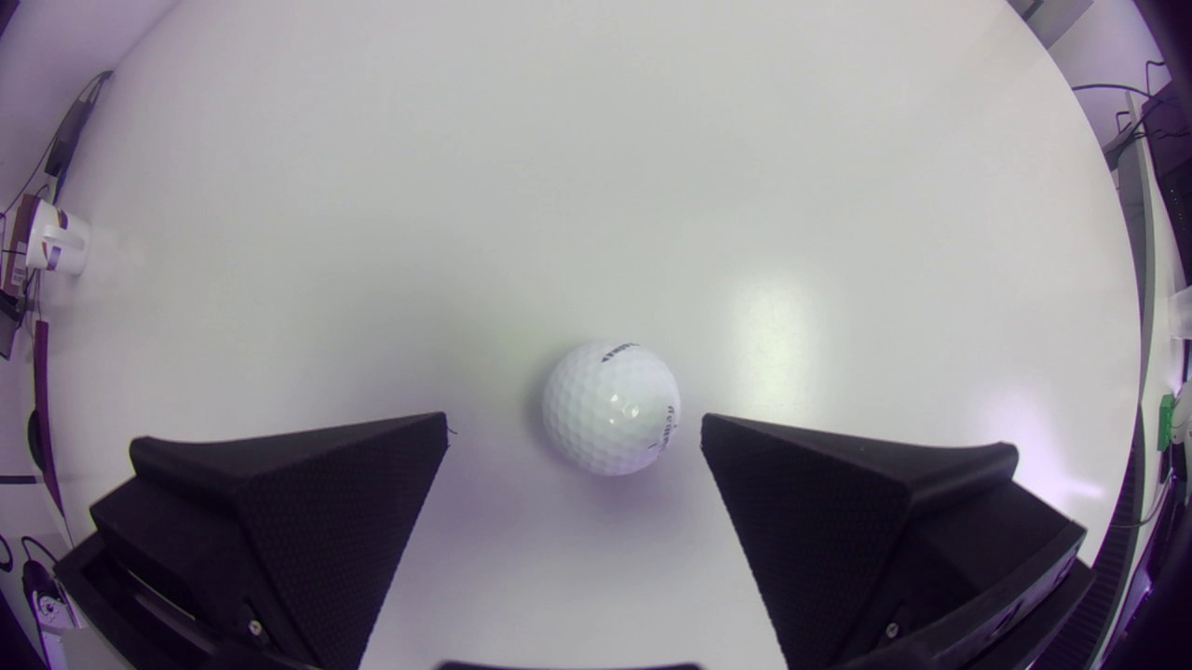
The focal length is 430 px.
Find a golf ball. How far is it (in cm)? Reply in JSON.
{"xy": [612, 408], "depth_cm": 11.4}
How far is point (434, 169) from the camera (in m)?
0.17
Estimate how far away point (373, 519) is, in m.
0.07
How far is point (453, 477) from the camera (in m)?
0.16
